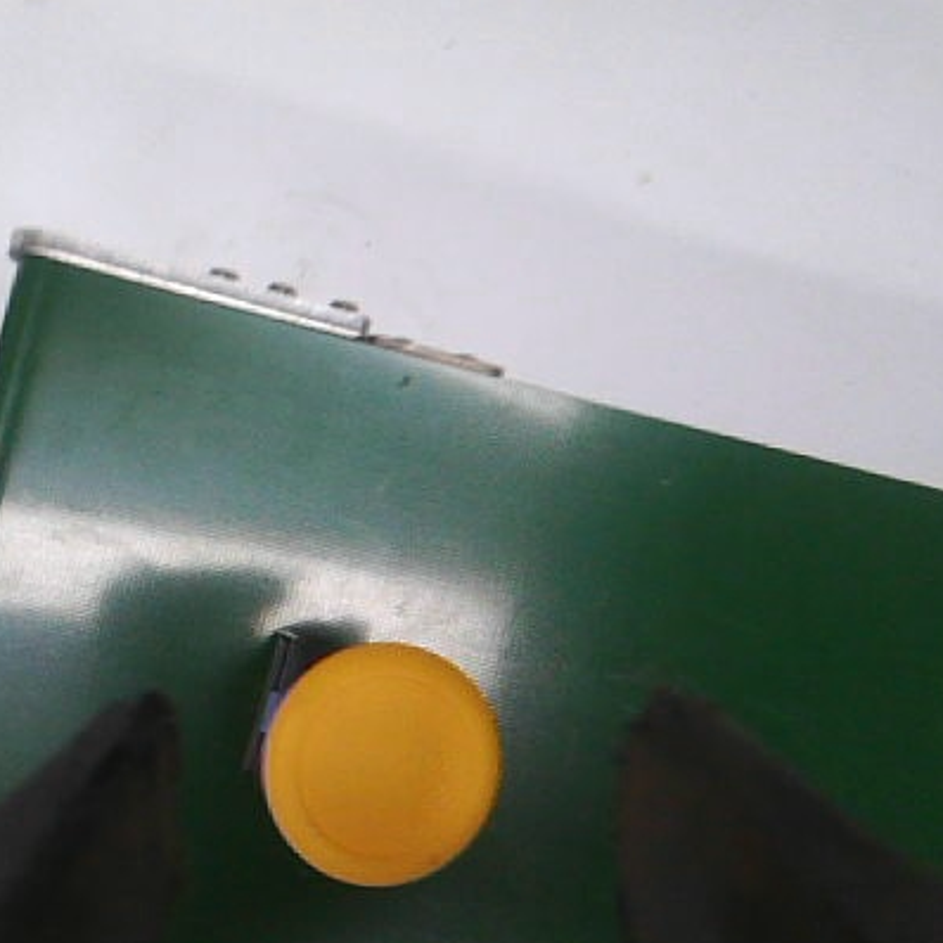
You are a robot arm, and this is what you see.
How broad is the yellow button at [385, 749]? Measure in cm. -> 3.8 centimeters
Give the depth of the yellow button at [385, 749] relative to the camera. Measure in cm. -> 18.4 centimeters
